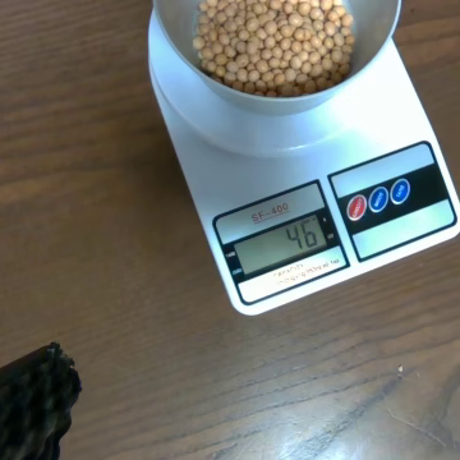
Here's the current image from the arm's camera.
<question>Distance, please: fingertips to the pale bowl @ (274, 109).
(A) 265mm (B) 146mm</question>
<answer>B</answer>
<question>Distance, please: fingertips to the white scale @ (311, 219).
(A) 289mm (B) 514mm (C) 162mm</question>
<answer>C</answer>
